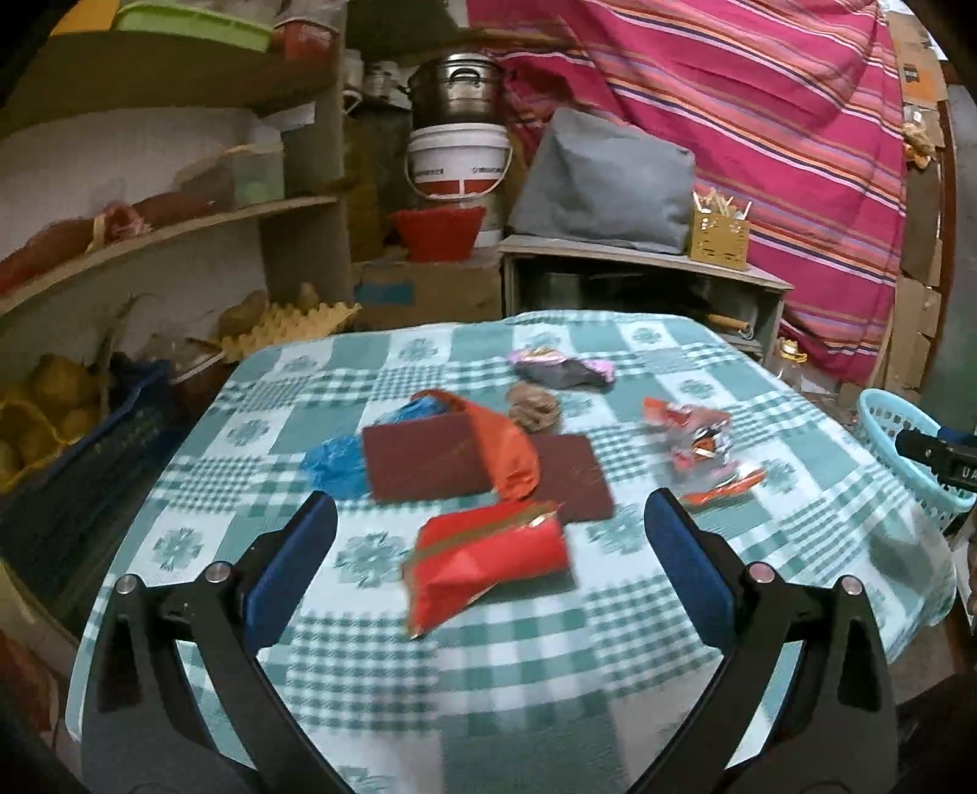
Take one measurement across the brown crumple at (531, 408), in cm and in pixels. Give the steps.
Actual size ≈ 5.0 cm
Opposite edges: (505, 396), (558, 422)
Size in the image = √((558 − 505)² + (422 − 396)²) = 59 px
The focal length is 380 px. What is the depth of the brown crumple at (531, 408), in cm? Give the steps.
Distance = focal length × actual size ÷ size in the image = 380 × 5.0 ÷ 59 = 32.2 cm
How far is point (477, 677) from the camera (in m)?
0.145
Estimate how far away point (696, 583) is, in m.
0.073
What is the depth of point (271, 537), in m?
0.079
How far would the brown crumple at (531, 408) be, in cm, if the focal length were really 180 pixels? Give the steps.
Distance = focal length × actual size ÷ size in the image = 180 × 5.0 ÷ 59 = 15.3 cm
